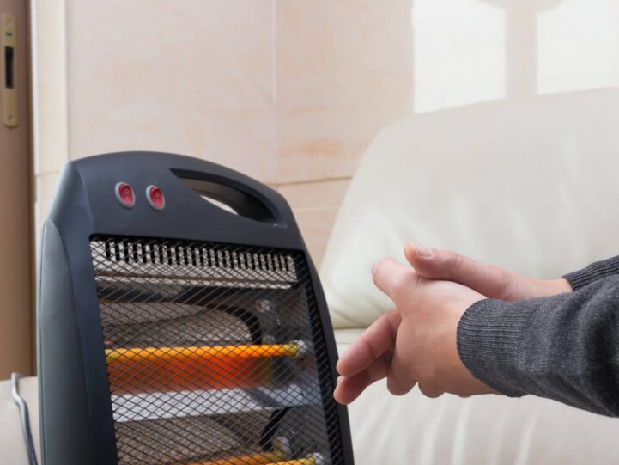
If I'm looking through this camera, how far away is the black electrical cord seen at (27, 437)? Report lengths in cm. ~120.5 cm.
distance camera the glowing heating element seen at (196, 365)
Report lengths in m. ~1.089 m.
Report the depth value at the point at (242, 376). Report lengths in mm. ~1119 mm.
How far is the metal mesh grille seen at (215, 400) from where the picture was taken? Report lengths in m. ~1.090 m.
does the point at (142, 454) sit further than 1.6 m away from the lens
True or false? False.
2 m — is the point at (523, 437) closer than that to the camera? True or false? True.
